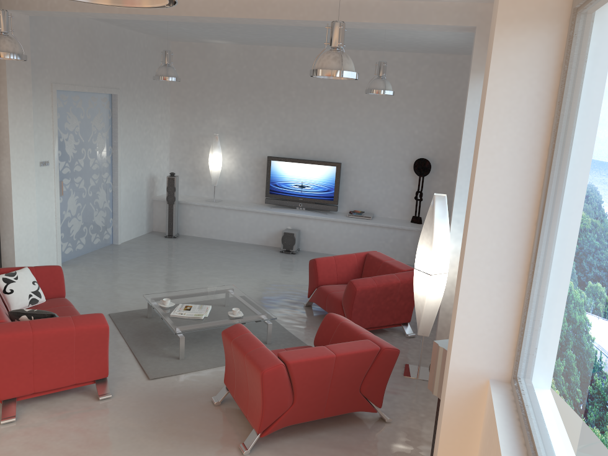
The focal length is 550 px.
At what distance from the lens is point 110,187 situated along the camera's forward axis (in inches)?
358

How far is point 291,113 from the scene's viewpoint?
392 inches

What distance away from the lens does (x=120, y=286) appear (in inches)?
286

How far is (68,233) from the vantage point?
322 inches

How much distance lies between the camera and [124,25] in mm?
8464

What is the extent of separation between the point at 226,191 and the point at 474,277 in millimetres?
8273

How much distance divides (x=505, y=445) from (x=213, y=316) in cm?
394

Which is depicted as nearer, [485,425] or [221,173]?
[485,425]

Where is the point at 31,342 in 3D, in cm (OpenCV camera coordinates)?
(-207, 87, 419)

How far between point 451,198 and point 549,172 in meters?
7.25

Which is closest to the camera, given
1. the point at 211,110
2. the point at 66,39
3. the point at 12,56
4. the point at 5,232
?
the point at 12,56

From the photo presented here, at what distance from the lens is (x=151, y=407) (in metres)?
4.48

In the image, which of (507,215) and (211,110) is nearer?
(507,215)

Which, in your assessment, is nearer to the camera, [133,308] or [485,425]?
[485,425]

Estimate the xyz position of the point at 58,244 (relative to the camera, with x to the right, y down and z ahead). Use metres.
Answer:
(-3.47, 0.23, 7.82)

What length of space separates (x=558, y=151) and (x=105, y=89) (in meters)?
7.56

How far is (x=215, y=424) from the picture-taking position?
431 cm

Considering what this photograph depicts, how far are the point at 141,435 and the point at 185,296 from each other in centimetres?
228

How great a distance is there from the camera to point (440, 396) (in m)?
3.34

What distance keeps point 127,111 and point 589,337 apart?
8699 mm

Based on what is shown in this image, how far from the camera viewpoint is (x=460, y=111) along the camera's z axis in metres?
9.24

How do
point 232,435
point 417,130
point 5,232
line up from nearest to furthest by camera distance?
point 232,435, point 5,232, point 417,130

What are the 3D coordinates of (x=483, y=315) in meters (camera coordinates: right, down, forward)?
(0.88, 0.43, 2.70)
